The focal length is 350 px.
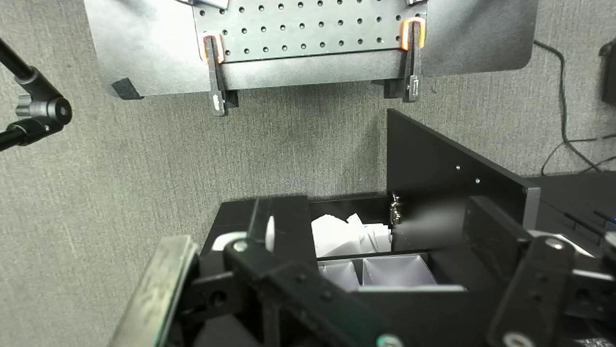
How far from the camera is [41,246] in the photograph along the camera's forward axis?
1398mm

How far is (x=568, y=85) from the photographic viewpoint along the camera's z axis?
1.287m

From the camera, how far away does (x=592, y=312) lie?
11.4 cm

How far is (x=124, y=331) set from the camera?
7.9 cm

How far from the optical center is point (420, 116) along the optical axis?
130.0 centimetres

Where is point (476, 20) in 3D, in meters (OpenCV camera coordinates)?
(0.228, -0.207, 0.477)

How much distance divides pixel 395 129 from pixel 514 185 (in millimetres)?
621

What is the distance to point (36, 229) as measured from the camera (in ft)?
4.500

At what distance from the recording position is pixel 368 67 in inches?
19.16

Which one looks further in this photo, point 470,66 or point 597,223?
point 597,223

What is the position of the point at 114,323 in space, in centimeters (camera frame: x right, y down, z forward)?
(-84.4, 65.3, 154.5)

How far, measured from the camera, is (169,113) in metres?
1.263

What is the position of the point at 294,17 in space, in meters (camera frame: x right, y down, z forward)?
(-0.017, -0.205, 0.462)

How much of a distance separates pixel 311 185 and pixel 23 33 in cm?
108.3

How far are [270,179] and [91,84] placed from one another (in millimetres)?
698

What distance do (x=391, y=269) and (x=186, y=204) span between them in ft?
2.772

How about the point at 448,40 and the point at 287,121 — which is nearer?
the point at 448,40

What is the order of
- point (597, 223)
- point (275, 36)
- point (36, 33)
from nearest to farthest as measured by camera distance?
1. point (275, 36)
2. point (597, 223)
3. point (36, 33)

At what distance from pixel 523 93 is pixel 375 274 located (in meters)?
0.921

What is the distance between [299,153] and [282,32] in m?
0.869

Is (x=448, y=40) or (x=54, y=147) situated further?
(x=54, y=147)

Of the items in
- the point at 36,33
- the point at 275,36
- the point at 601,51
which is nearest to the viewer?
the point at 275,36

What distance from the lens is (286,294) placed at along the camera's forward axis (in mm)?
86
